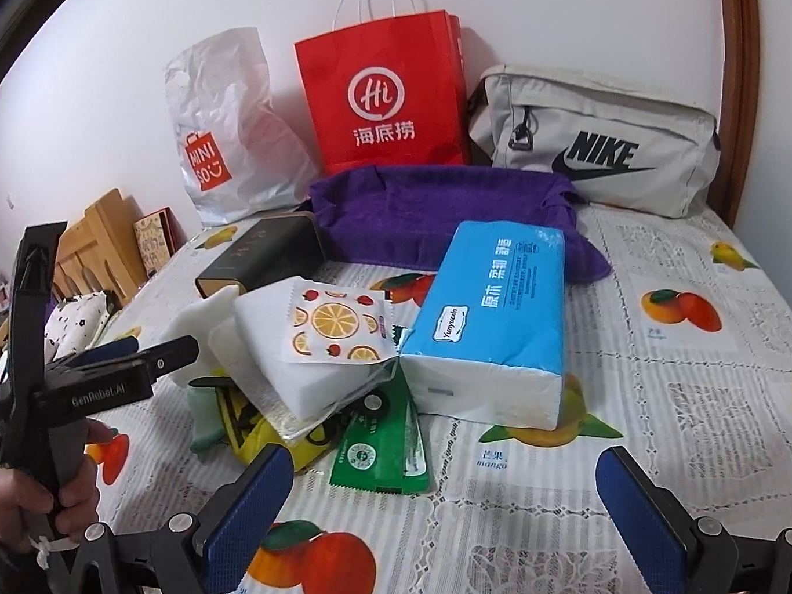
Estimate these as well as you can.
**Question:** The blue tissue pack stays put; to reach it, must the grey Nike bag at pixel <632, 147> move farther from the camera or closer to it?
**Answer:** Closer

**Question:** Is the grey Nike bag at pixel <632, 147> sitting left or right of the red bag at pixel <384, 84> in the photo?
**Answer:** Right

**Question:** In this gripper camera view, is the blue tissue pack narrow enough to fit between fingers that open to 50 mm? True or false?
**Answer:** False

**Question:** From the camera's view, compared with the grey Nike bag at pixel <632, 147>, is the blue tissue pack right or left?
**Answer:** Left

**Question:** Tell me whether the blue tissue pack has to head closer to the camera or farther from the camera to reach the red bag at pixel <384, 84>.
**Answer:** Farther

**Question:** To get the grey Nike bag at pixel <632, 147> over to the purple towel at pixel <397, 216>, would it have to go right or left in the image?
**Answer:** Left

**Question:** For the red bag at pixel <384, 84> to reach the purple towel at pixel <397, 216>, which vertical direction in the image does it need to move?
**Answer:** Down

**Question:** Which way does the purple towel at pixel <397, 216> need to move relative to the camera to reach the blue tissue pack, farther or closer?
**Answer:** Closer

